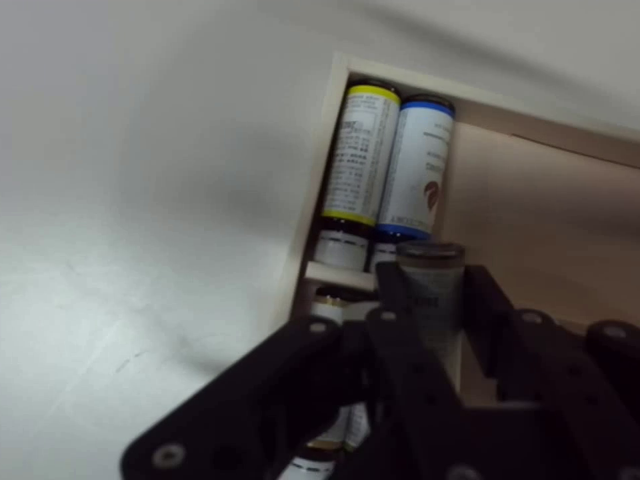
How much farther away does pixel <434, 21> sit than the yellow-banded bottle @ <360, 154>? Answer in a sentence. Subtracting the depth of the yellow-banded bottle @ <360, 154> from that of pixel <434, 21> gives 37 mm.
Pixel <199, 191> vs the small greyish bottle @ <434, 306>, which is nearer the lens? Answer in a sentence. Depth-wise, of pixel <199, 191> and the small greyish bottle @ <434, 306>, the nearer is the small greyish bottle @ <434, 306>.
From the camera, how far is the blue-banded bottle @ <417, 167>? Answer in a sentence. By my estimate, the blue-banded bottle @ <417, 167> is 195 mm from the camera.
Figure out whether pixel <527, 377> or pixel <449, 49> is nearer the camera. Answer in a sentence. Out of pixel <449, 49> and pixel <527, 377>, closest to the camera is pixel <527, 377>.
